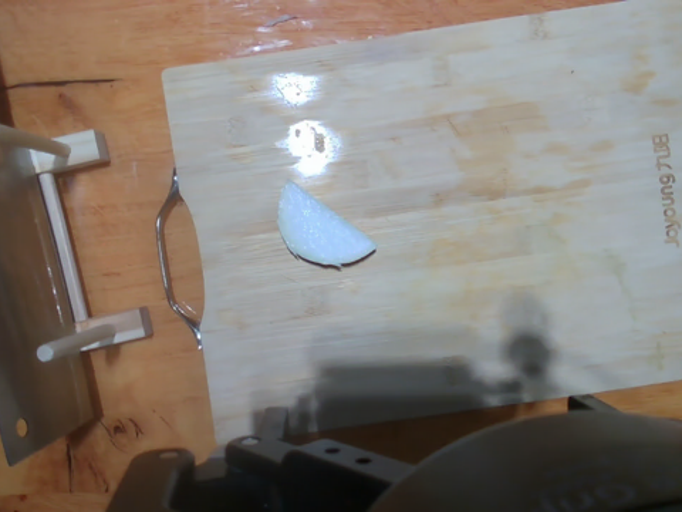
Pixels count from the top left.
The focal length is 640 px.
The point at (104,269) sits 42.1 centimetres from the camera.
The camera is separated from the point at (107,111) by 42.0 centimetres.
In the real scene, the point at (104,269) and the point at (107,111) are separated by 10.4 centimetres, point to point.
Seen from the camera, the point at (299,98) lies at a depth of 40.9 centimetres.
Along the camera's viewing axis, the point at (149,152) is 42.1 centimetres out.
The point at (164,279) appears at a camera distance of 42.1 centimetres.
The point at (299,98) and the point at (164,279) are 14.7 centimetres apart.
